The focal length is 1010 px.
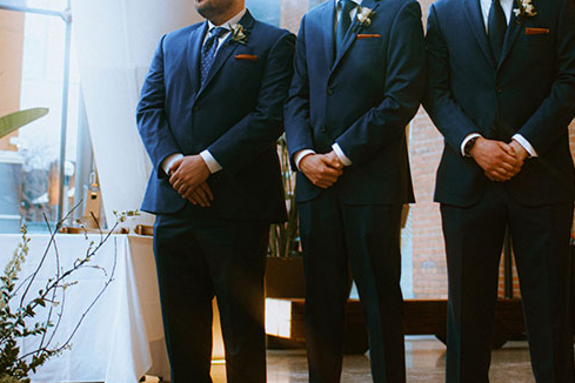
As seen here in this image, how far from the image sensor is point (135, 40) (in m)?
4.85

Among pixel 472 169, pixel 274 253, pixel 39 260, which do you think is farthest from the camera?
pixel 274 253

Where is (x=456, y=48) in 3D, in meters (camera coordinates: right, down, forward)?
(0.53, -0.45, 3.11)

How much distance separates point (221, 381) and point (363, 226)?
8.66 feet

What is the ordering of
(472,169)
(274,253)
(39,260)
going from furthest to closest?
(274,253), (39,260), (472,169)

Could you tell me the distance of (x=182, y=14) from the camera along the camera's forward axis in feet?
15.9

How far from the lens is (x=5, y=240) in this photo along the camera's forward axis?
478 centimetres

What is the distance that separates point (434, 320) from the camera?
23.7ft

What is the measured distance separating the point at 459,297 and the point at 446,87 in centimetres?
66

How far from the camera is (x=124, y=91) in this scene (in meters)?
4.91

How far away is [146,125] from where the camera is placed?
340 centimetres

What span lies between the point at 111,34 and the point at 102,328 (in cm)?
139

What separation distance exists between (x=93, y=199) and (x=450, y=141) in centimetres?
401

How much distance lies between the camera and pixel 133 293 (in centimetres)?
473

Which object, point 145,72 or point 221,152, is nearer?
point 221,152

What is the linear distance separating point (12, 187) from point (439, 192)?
6506mm

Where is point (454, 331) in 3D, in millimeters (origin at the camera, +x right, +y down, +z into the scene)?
(494, 414, 2982)

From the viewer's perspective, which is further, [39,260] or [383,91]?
[39,260]

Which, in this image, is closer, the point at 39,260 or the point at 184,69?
the point at 184,69

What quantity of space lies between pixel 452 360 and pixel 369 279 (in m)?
0.34

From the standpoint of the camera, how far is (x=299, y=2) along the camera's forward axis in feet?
35.1

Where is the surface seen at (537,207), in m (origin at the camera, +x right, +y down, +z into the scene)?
(0.73, 0.05, 2.90)

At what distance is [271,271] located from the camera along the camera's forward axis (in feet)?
25.3
